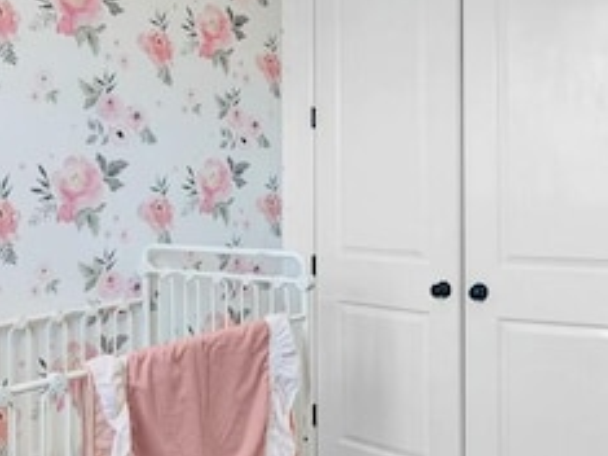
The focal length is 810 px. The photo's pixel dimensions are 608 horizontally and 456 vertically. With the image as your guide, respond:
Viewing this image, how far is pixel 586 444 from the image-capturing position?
2.41 m

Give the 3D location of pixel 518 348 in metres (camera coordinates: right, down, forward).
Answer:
(0.67, 0.37, 2.51)

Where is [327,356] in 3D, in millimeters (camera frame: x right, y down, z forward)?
(95, 454, 2996)

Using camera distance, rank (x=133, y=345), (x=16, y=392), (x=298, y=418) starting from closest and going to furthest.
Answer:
(x=16, y=392), (x=298, y=418), (x=133, y=345)

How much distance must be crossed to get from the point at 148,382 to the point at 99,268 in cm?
84

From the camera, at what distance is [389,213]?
109 inches

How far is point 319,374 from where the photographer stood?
3037 mm

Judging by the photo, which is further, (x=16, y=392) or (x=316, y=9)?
(x=316, y=9)

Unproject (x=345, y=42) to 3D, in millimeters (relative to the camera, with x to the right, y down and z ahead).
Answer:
(153, -663, 2856)

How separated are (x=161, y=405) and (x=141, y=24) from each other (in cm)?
128

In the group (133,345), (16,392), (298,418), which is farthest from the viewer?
(133,345)

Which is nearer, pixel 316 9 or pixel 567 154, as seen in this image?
pixel 567 154

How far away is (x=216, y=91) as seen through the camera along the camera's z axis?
277 cm

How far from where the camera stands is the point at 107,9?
94.6 inches

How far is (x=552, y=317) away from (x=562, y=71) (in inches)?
29.4

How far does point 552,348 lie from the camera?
8.04ft

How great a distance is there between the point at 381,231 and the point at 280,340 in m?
0.93

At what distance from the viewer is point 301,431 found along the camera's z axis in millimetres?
2140

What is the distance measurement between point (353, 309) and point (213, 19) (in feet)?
3.65

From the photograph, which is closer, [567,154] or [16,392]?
[16,392]

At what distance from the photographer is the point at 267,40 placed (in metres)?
2.98

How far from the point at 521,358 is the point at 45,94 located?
62.5 inches

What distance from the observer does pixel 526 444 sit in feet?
8.27
